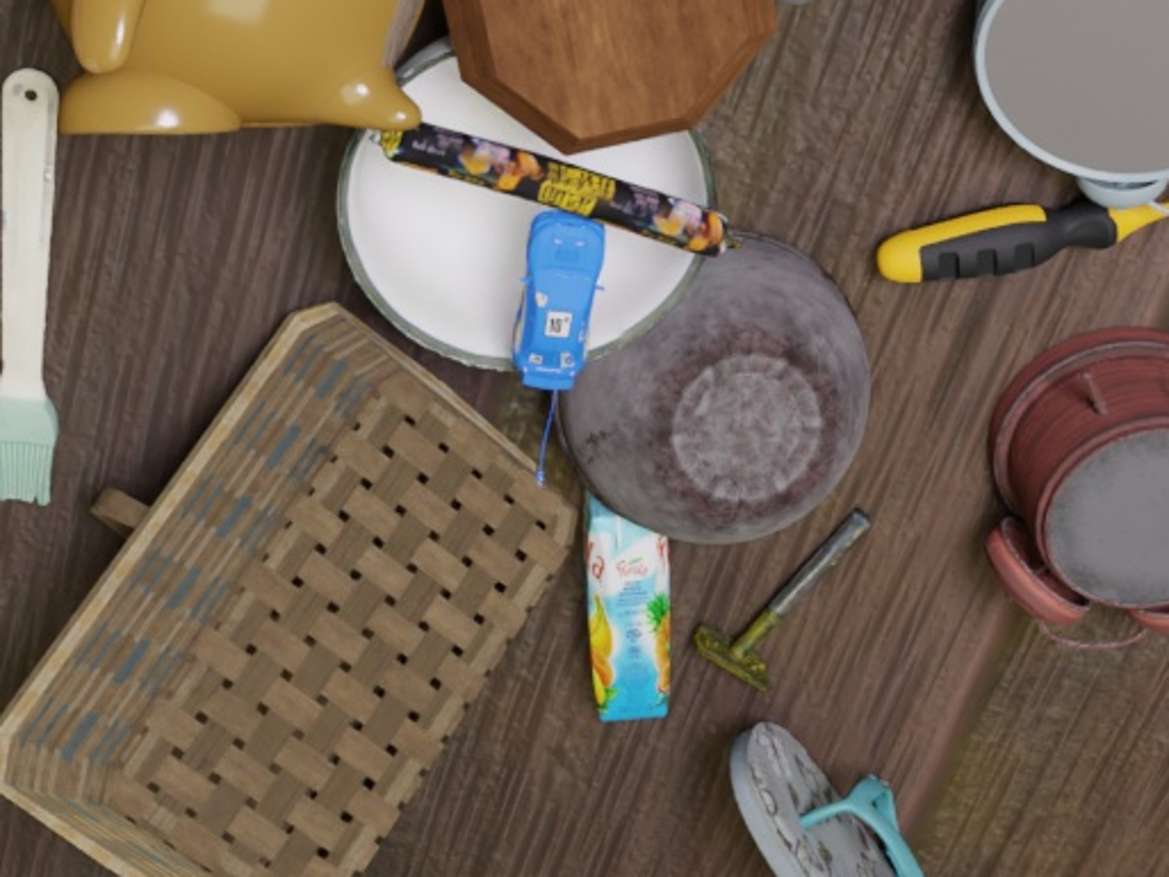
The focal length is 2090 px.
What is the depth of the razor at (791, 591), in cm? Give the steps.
Edges: (857, 507), (742, 683)
Physical size across the view ≈ 10.2 cm
Size in pixels = √((857 − 742)² + (683 − 507)²) = 210 px
Distance = focal length × physical size ÷ size in pixels = 2090 × 10.2 ÷ 210 = 101.5 cm
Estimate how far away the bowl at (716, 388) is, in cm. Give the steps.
Edges: (598, 499), (841, 292)
Physical size across the view ≈ 13.9 cm
Size in pixels = √((841 − 598)² + (499 − 292)²) = 319 px
Distance = focal length × physical size ÷ size in pixels = 2090 × 13.9 ÷ 319 = 91.1 cm
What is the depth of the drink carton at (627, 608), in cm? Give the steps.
Edges: (601, 502), (605, 722)
Physical size across the view ≈ 10.5 cm
Size in pixels = √((605 − 601)² + (722 − 502)²) = 220 px
Distance = focal length × physical size ÷ size in pixels = 2090 × 10.5 ÷ 220 = 99.8 cm
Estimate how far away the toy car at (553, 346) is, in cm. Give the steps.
Edges: (581, 216), (538, 481)
Physical size across the view ≈ 10.7 cm
Size in pixels = √((581 − 538)² + (481 − 216)²) = 268 px
Distance = focal length × physical size ÷ size in pixels = 2090 × 10.7 ÷ 268 = 83.4 cm
